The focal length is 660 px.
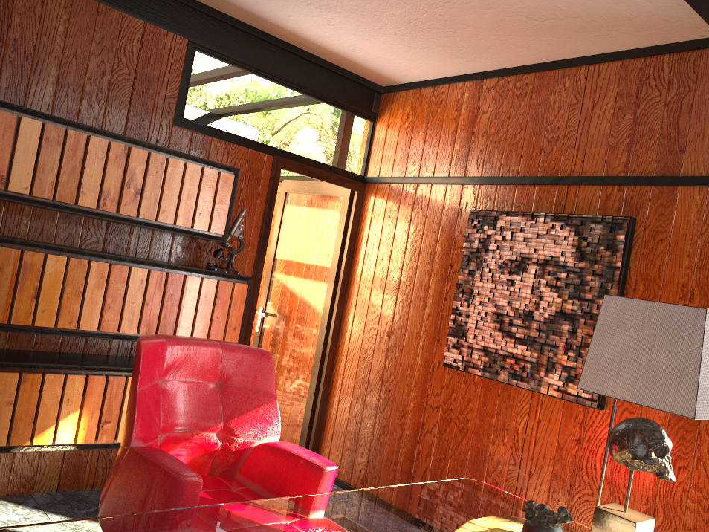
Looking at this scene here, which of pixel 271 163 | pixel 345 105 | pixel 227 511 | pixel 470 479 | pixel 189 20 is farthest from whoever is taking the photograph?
pixel 345 105

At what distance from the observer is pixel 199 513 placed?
165 cm

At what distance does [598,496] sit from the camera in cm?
192

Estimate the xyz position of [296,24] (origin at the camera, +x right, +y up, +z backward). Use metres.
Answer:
(-0.31, 1.29, -3.52)

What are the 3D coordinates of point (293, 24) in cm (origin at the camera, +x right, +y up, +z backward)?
(-33, 130, -353)

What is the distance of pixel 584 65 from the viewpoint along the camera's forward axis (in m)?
3.29

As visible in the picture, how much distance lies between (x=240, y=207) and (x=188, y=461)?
166cm

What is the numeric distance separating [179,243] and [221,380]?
3.99 ft

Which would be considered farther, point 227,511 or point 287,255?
point 287,255

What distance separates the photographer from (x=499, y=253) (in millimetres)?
3415

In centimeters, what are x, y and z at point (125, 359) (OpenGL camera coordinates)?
(-115, -47, -330)

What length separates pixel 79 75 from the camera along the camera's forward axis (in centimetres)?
310

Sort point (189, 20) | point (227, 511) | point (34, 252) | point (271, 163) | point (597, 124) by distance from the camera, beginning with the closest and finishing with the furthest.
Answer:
1. point (227, 511)
2. point (34, 252)
3. point (597, 124)
4. point (189, 20)
5. point (271, 163)

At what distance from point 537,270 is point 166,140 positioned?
2008 millimetres

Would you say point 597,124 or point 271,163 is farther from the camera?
point 271,163

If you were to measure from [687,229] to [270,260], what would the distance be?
2799mm

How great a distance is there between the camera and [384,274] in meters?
4.11

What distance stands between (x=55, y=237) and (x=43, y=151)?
52 cm

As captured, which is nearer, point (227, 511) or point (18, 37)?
point (227, 511)

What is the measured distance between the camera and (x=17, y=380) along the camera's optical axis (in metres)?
2.76

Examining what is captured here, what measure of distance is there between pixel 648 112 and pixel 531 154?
2.01 feet

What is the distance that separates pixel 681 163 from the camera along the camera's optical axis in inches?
113

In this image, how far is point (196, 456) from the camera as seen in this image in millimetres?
2487
